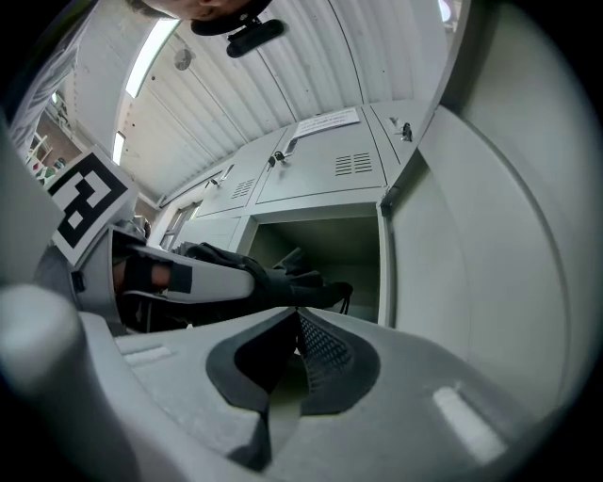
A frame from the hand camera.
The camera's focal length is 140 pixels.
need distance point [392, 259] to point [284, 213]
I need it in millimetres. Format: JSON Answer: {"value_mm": 191}
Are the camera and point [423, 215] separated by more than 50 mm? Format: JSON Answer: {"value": true}
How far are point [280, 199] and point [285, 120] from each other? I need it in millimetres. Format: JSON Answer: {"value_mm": 1560}
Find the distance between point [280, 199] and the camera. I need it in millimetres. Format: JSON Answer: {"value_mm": 275}
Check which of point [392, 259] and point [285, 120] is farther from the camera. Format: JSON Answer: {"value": "point [285, 120]"}
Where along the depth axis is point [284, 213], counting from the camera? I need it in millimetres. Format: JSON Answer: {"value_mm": 260}
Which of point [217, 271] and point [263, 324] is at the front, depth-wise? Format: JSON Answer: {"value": "point [263, 324]"}
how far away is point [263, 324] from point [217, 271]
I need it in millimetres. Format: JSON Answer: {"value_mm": 59}
